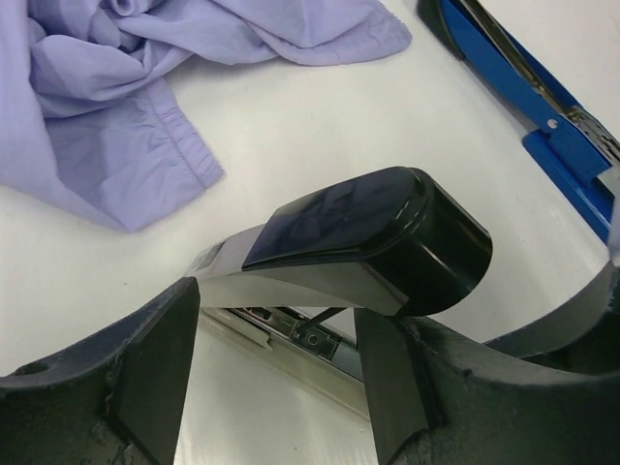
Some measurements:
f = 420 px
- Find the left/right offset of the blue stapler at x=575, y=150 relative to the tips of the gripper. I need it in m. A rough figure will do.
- 0.18 metres right
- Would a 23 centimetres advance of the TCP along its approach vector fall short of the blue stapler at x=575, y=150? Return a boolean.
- False
